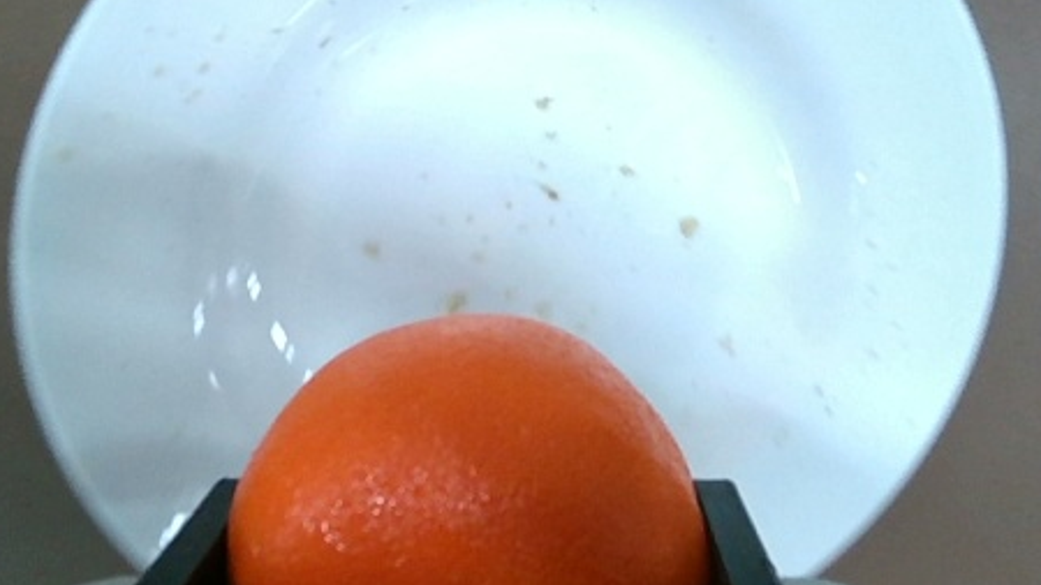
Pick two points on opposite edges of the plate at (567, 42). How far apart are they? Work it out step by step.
Actual span ≈ 21.7 cm
Edges: (25, 157), (1003, 167)
Span in the image = √((1003 - 25)² + (167 - 157)²) = 978 px
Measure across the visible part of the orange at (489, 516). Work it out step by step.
Actual span ≈ 6.7 cm
Edges: (232, 516), (699, 516)
Span in the image = 699 - 232 = 467 px
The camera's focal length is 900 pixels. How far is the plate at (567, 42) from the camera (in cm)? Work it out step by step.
Distance = focal length × actual span / span in the image = 900 × 21.7 / 978 = 20.0 cm
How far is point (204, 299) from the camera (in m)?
0.206
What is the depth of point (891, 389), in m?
0.231
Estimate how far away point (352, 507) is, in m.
0.116
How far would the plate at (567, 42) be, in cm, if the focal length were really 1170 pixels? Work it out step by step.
Distance = focal length × actual span / span in the image = 1170 × 21.7 / 978 = 26.0 cm
